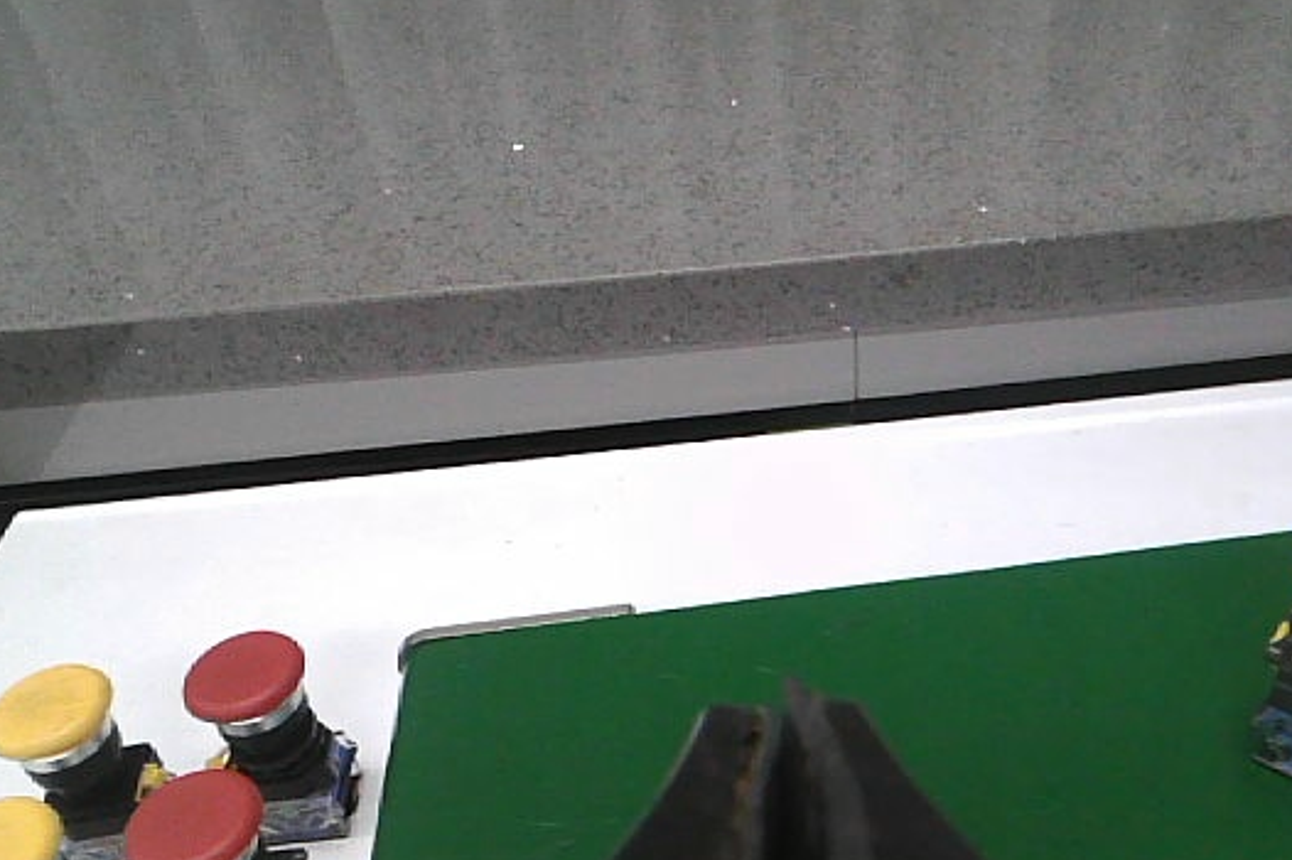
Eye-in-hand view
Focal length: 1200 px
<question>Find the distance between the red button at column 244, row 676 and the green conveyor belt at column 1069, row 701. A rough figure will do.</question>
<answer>26 cm</answer>
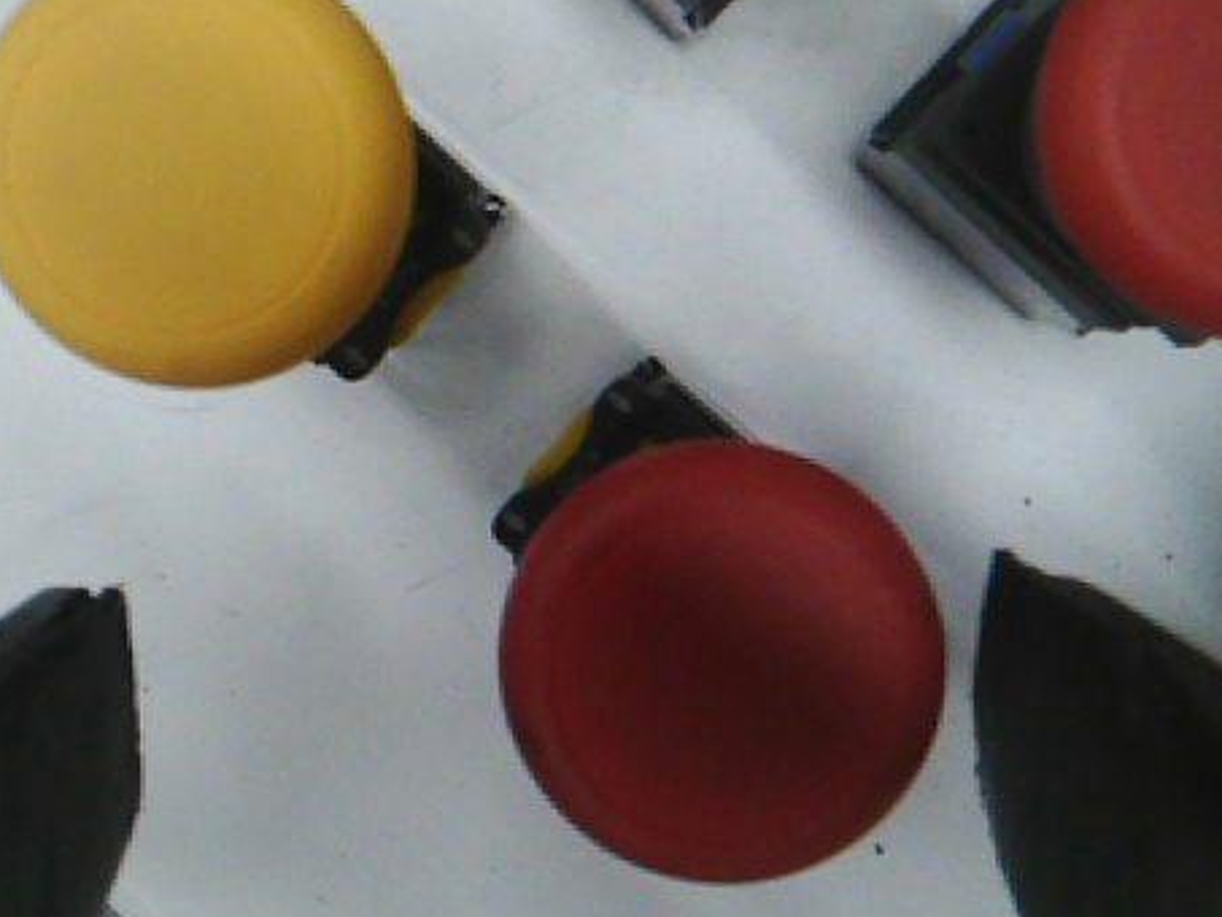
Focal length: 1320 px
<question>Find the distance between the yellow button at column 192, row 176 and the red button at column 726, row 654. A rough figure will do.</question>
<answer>6 cm</answer>
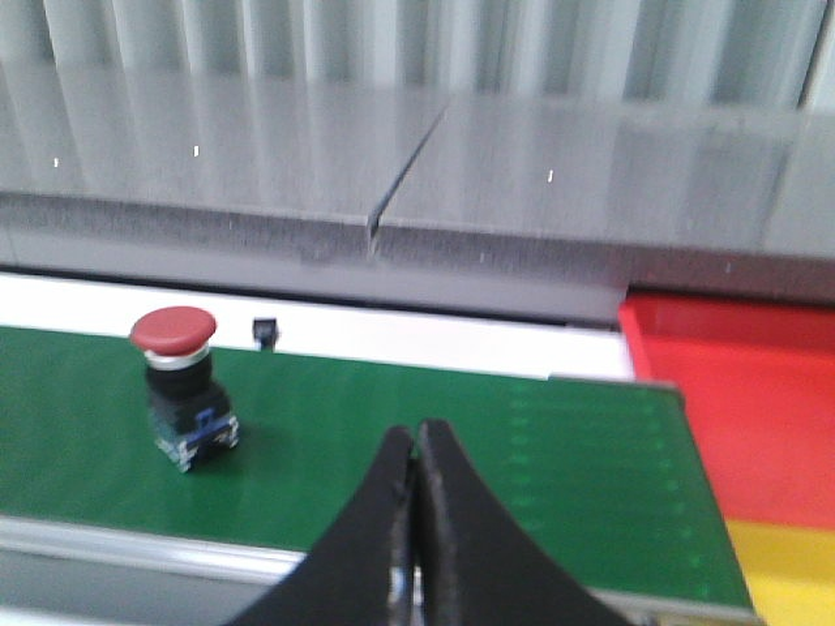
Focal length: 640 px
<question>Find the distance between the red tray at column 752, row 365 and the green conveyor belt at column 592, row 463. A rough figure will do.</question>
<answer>27 cm</answer>
